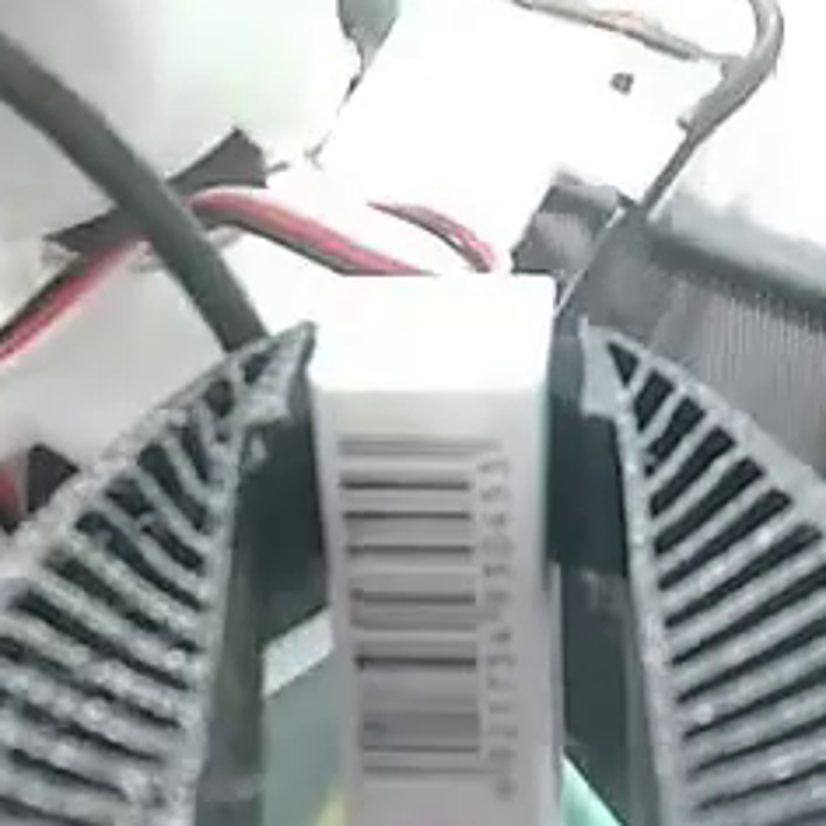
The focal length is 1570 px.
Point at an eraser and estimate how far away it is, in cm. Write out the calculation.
Pixel: (432, 677)
Opposite edges: (333, 655), (557, 649)
Apparent span = √((557 - 333)² + (655 - 649)²) = 224 px
True span ≈ 1.9 cm
Depth = focal length · true span / apparent span = 1570 · 1.9 / 224 = 13.3 cm
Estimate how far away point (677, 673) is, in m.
0.10
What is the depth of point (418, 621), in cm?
13.1
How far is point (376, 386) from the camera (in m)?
0.12
